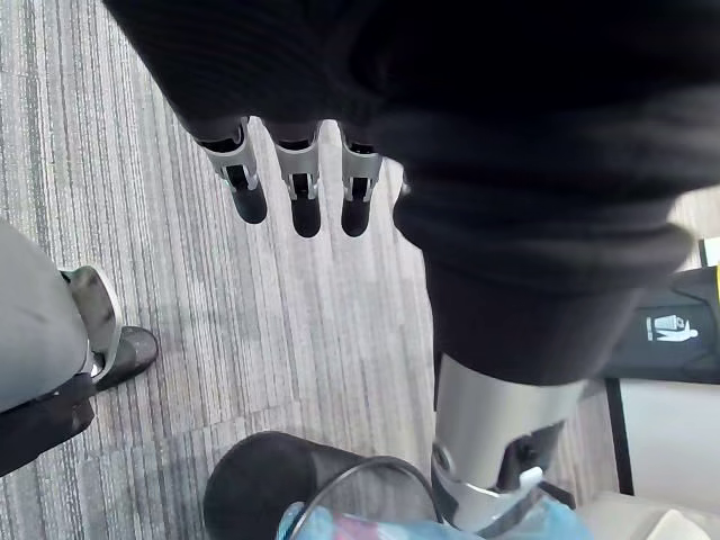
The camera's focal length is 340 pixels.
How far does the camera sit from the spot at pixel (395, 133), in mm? Around 57 millimetres.
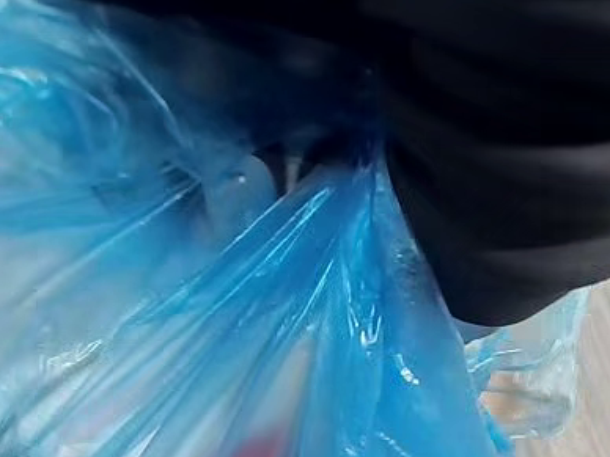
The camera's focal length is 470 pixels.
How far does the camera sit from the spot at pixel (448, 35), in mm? Around 59 millimetres.
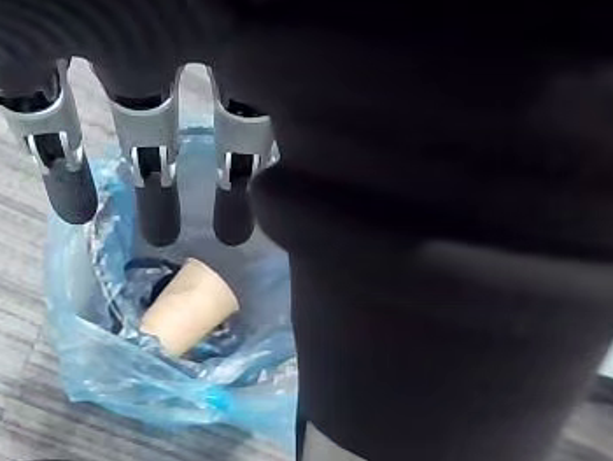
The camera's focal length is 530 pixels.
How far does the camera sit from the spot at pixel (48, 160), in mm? Around 145 millimetres.
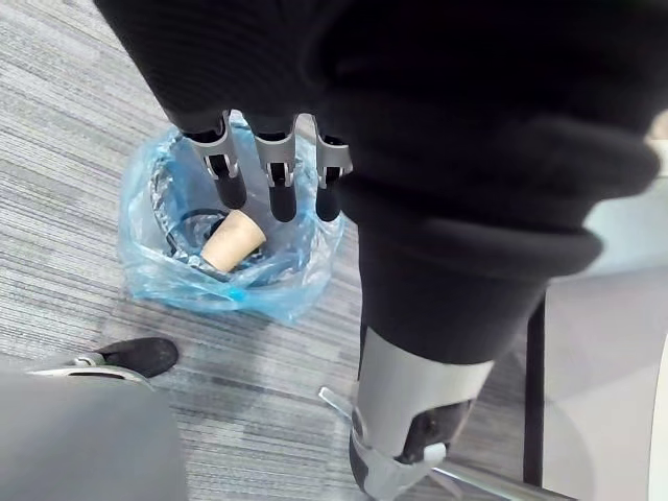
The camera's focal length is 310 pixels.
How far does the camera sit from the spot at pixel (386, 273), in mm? Around 79 millimetres.
